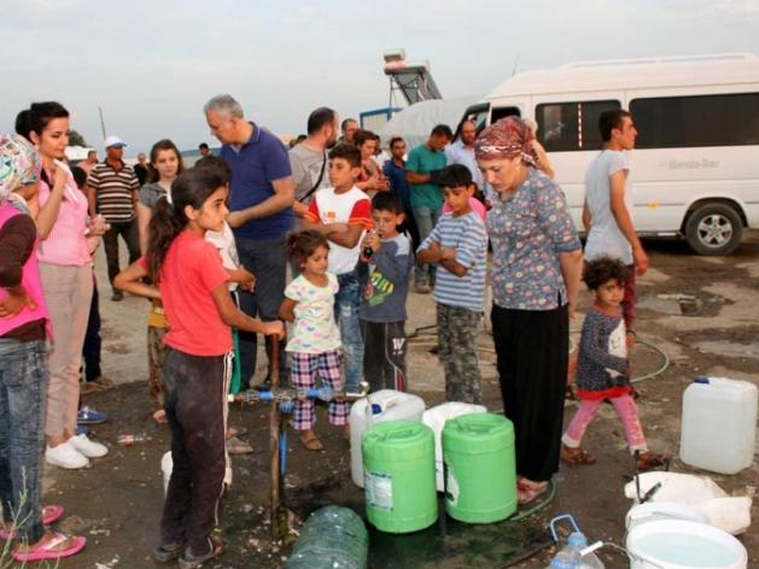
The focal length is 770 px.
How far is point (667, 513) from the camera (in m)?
3.162
